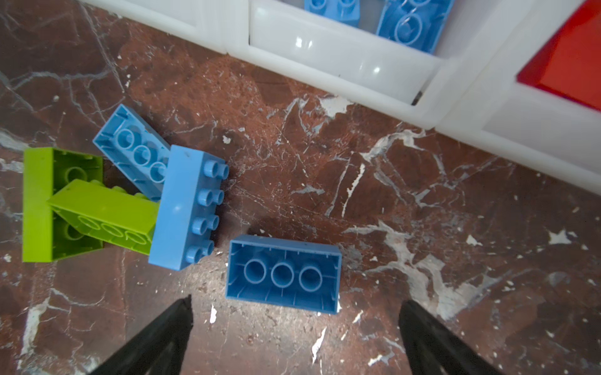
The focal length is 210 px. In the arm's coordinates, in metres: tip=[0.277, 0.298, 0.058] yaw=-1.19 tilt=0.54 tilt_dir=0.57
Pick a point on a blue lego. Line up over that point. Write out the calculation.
Blue lego: at (282, 272)
Where the gripper would land: (295, 285)
Offset right in the image ≈ -0.008 m
Offset up in the image ≈ 0.005 m
Image right, in the arm's axes = (cos(yaw), sin(yaw)) = (cos(-1.19), sin(-1.19)) = (0.372, -0.928)
Image up, in the arm's axes = (-sin(yaw), cos(yaw)) = (0.928, 0.372)
Move = offset right × image right + offset up × image up = -0.008 × (0.372, -0.928) + 0.005 × (0.928, 0.372) = (0.002, 0.009) m
New position = tip + move = (0.277, 0.298) + (0.002, 0.009) = (0.279, 0.307) m
Length of the move = √(0.002² + 0.009²) = 0.009 m
Lined up already (within 0.02 m)? 0.009 < 0.02, so yes
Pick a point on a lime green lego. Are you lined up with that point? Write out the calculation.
Lime green lego: at (113, 216)
Where the gripper would land: (295, 285)
Offset right in the image ≈ -0.100 m
Offset up in the image ≈ 0.038 m
Image right, in the arm's axes = (cos(yaw), sin(yaw)) = (cos(-1.19), sin(-1.19)) = (0.372, -0.928)
Image up, in the arm's axes = (-sin(yaw), cos(yaw)) = (0.928, 0.372)
Move = offset right × image right + offset up × image up = -0.100 × (0.372, -0.928) + 0.038 × (0.928, 0.372) = (-0.002, 0.107) m
New position = tip + move = (0.277, 0.298) + (-0.002, 0.107) = (0.275, 0.405) m
Length of the move = √((-0.002)² + 0.107²) = 0.107 m
Lined up (within 0.02 m)? 0.107 ≥ 0.02, so no
